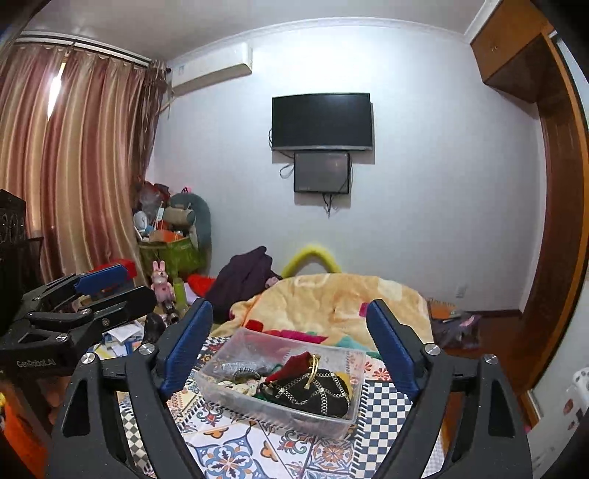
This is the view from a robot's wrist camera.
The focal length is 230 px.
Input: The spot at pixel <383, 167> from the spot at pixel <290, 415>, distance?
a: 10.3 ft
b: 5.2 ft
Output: b: 5.2 ft
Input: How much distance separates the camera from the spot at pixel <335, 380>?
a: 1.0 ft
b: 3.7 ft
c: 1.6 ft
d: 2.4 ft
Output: a: 1.0 ft
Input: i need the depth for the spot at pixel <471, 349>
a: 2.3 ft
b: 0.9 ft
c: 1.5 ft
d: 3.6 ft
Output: d: 3.6 ft
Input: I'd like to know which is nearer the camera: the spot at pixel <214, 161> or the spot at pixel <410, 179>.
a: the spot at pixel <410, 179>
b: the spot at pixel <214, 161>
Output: a: the spot at pixel <410, 179>
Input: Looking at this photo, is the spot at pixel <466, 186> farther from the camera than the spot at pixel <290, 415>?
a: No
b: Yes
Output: b: Yes
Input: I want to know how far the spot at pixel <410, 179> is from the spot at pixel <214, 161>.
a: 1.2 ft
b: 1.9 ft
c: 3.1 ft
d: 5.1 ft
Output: d: 5.1 ft
